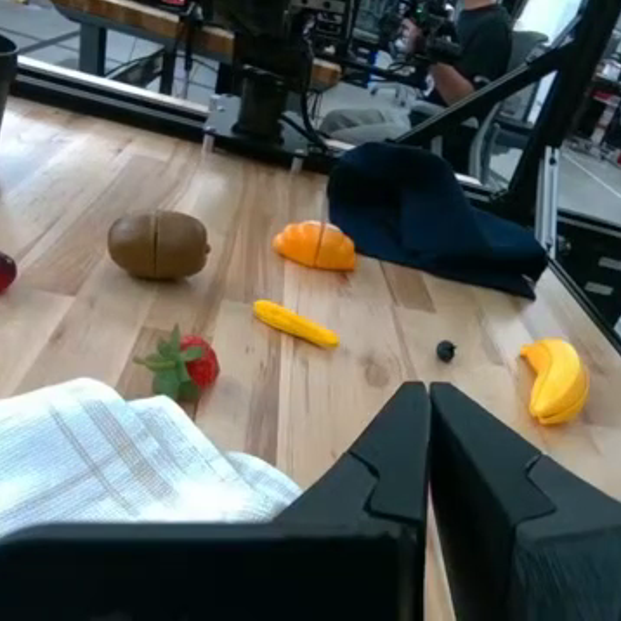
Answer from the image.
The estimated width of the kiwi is 0.045 m.
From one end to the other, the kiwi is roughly 0.065 m.
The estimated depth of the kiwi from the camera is 0.375 m.
